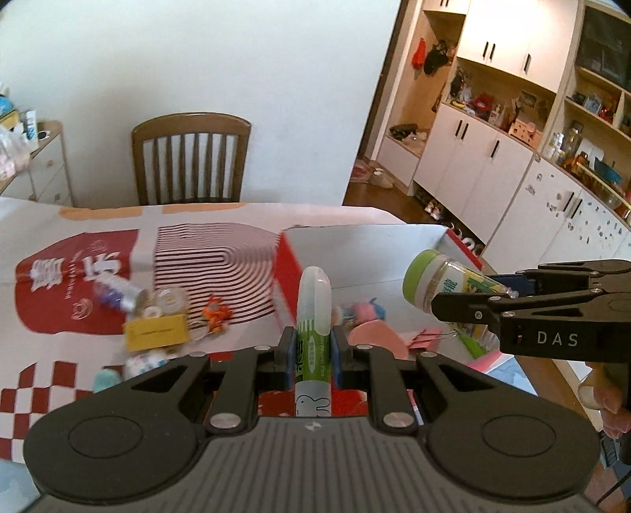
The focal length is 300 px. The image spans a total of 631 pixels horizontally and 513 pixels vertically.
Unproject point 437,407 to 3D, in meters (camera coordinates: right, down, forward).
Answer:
(0.034, 0.039, 0.068)

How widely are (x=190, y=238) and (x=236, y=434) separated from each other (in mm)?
434

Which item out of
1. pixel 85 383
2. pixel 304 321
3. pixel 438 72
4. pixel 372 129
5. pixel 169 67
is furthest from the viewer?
pixel 372 129

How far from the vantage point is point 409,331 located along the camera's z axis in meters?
0.397

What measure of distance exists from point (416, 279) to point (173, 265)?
1.085ft

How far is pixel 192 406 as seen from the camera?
7.1 centimetres

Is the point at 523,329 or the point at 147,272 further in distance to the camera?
the point at 147,272

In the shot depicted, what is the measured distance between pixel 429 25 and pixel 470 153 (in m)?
1.526

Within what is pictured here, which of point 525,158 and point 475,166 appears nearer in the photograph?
point 525,158

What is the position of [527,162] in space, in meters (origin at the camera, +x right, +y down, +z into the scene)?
(1.421, -0.662, 1.492)

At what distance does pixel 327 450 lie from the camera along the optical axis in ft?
0.167

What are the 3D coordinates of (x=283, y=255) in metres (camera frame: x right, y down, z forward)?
(-0.032, -0.008, 0.327)

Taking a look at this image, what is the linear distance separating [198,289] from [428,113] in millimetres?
2923

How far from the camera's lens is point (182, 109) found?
0.901m

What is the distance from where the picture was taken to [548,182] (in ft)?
4.508

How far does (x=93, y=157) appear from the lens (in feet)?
2.809

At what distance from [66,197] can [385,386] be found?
4.182 ft

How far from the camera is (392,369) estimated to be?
85 mm

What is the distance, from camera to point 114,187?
0.975m

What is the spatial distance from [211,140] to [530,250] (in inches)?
76.71

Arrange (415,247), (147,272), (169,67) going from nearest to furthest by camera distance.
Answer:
(147,272)
(415,247)
(169,67)

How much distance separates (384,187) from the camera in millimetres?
2708

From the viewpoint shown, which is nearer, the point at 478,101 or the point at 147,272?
the point at 147,272
